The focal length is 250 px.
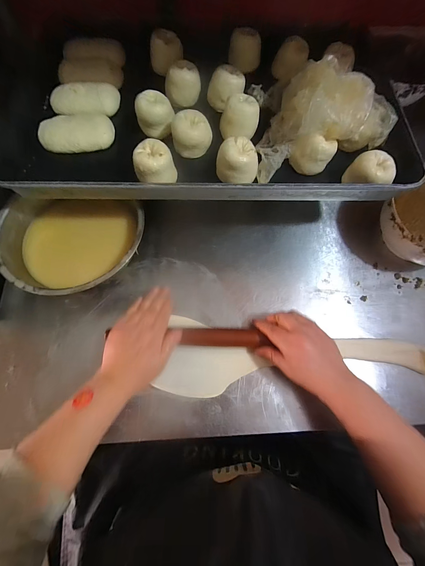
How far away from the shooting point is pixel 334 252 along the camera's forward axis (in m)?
0.47

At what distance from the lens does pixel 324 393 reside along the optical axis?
318mm

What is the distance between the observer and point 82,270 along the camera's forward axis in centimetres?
42.7

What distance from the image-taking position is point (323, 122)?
1.117 ft

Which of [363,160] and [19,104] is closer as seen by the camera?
[363,160]

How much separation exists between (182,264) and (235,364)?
19.5 centimetres

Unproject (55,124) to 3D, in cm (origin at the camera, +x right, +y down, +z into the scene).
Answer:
(-23.2, -23.4, 37.2)

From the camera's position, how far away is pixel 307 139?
1.191 feet

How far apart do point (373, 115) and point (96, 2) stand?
22.98 inches

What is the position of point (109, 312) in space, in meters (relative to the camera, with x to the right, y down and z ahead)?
(-0.173, 0.050, 0.420)

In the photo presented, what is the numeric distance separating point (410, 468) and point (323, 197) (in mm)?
337

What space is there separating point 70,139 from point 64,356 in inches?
13.13

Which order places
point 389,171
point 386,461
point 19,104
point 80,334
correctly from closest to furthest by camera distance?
point 386,461, point 389,171, point 80,334, point 19,104

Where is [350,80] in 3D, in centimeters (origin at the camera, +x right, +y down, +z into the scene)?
(18.2, -26.7, 33.1)

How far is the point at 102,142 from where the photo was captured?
39.8 centimetres

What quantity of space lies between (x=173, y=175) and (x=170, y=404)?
13.29 inches

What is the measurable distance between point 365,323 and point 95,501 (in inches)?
19.68

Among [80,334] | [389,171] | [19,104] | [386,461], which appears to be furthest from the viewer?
[19,104]

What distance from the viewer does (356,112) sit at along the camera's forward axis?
338 millimetres

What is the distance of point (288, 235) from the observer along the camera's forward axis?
48.0 centimetres

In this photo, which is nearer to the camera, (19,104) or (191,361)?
(191,361)

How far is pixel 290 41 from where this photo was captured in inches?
17.76

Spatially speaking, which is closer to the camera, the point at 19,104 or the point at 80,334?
the point at 80,334
